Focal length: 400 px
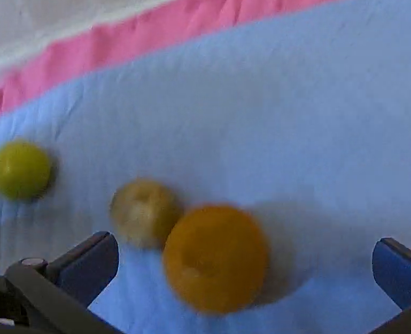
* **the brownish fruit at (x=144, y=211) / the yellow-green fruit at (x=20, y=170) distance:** 11.5 centimetres
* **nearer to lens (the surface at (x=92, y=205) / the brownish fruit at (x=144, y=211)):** the brownish fruit at (x=144, y=211)
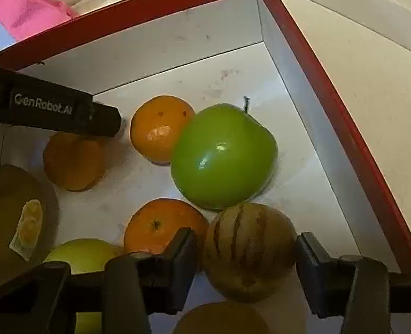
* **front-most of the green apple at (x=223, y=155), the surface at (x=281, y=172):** the green apple at (x=223, y=155)
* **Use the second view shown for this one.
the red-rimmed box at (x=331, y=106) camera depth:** 16.5 centimetres
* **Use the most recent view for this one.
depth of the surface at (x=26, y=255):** 19.7 centimetres
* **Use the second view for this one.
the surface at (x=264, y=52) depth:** 27.0 centimetres
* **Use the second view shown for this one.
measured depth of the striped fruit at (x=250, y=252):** 15.8 centimetres
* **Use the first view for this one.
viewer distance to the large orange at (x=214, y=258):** 17.9 centimetres
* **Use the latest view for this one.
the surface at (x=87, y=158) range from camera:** 23.1 centimetres
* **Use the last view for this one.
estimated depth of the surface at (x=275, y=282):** 16.2 centimetres
